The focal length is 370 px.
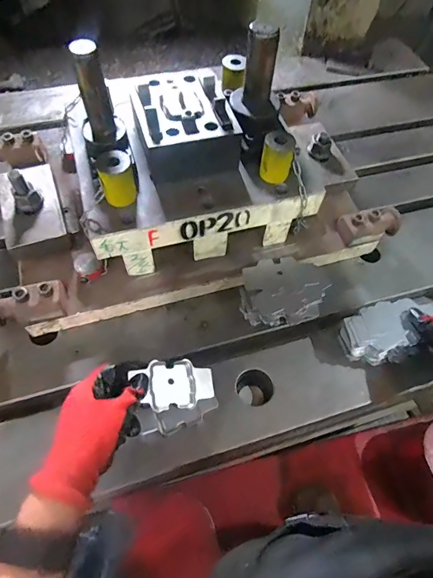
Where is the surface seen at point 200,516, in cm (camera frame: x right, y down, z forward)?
(-2.0, 27.5, 43.3)

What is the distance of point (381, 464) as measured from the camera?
554 mm

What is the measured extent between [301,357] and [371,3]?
1025 mm

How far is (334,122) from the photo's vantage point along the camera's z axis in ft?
2.908

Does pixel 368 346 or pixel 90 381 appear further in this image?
pixel 368 346

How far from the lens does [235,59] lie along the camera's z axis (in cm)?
59.5

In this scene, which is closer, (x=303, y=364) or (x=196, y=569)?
(x=196, y=569)

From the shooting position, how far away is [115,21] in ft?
5.990

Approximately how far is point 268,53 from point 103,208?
0.292 metres

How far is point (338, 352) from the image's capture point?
1.719 ft

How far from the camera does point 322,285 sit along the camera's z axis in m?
0.537

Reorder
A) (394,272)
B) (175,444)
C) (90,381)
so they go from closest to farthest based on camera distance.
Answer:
(90,381)
(175,444)
(394,272)

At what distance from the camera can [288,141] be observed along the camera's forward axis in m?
0.492

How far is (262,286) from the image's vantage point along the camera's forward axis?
518 millimetres

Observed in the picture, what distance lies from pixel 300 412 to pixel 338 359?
0.095 meters

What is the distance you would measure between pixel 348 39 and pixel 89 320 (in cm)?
102.2

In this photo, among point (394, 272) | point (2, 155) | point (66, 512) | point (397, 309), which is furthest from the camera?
point (2, 155)

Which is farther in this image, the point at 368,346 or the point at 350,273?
the point at 350,273

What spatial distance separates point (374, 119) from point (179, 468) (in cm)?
86.6

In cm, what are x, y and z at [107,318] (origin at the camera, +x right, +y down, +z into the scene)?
(-16.2, 4.4, 54.8)

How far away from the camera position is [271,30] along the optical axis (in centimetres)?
46.4

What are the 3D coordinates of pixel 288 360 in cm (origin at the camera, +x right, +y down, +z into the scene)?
(10.4, 10.4, 52.2)

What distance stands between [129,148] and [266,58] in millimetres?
217
